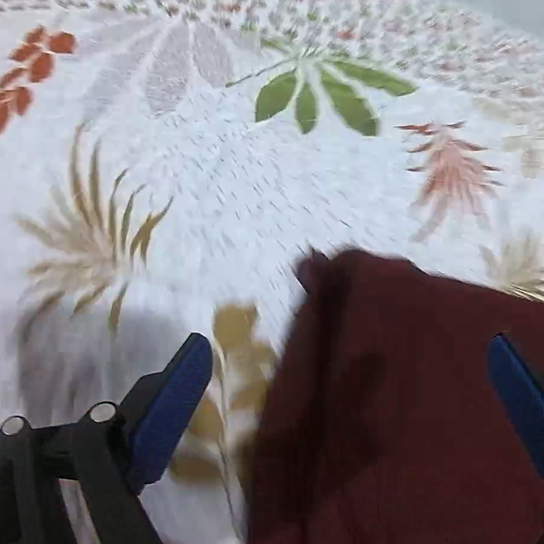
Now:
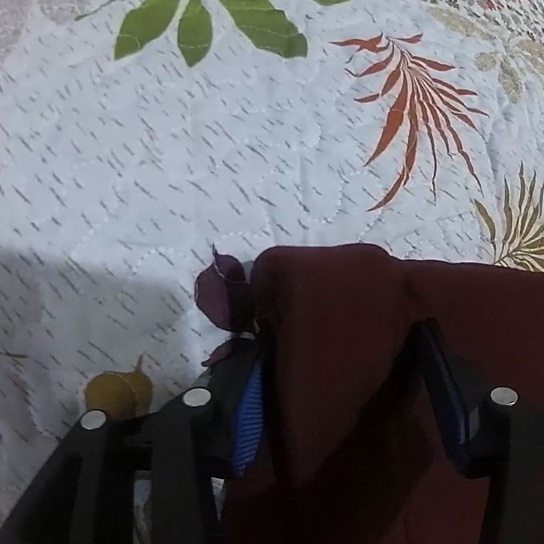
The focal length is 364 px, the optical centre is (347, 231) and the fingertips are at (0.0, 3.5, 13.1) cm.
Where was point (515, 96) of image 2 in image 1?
[533, 172]
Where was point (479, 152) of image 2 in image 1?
[492, 213]
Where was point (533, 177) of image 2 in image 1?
[531, 236]
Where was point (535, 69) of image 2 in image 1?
out of view
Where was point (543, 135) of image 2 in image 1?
out of view
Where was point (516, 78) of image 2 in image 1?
[537, 157]
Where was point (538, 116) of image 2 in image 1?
out of view
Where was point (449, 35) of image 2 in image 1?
[486, 122]
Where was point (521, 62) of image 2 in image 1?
out of view
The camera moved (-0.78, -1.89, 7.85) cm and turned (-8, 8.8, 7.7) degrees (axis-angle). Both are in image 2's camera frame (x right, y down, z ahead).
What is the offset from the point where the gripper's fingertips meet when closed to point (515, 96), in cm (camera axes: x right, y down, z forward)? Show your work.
Same point in image 1: (533, 172)
Lens distortion: large, but it mostly cancels out here
Corrected for the turn = (533, 172) rotated by (8, -8.8, -7.7) degrees = (460, 103)
Disparity in x = 460 - 515 = -55 px
Pixels from centre = 460 - 347 = 113 px
Depth = (focal length * move right - pixels from centre * move ahead) / disparity = (364 * (-0.78) - 113 * 7.85) / (-55) = (-283.92 - 887.05) / (-55) = -1170.97 / (-55) = 21.3 cm
Right of the camera ≈ 11.3 cm
Down from the camera ≈ -9.1 cm
From the fingertips = (right, down, depth) - fingertips = (11.3, -9.1, 21.3) - (0.0, 3.5, 13.1) = (11.3, -12.6, 8.2) cm
Between the fingers? no
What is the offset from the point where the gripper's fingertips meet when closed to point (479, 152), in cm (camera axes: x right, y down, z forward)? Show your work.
Same point in image 1: (492, 213)
Lens distortion: small
Corrected for the turn = (492, 213) rotated by (8, -8.8, -7.7) degrees = (426, 148)
Disparity in x = 426 - 479 = -53 px
Pixels from centre = 426 - 347 = 79 px
Depth = (focal length * move right - pixels from centre * move ahead) / disparity = (364 * (-0.78) - 79 * 7.85) / (-53) = (-283.92 - 620.15) / (-53) = -904.07 / (-53) = 17.1 cm
Right of the camera ≈ 6.6 cm
Down from the camera ≈ -4.0 cm
From the fingertips = (right, down, depth) - fingertips = (6.6, -4.0, 17.1) - (0.0, 3.5, 13.1) = (6.6, -7.5, 4.0) cm
Between the fingers? no
